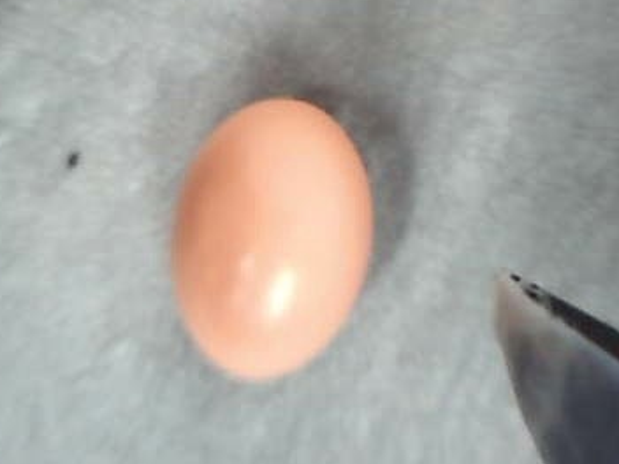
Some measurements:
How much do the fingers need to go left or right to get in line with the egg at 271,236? 6 mm to the right
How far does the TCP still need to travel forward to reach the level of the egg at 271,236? Roughly 23 mm
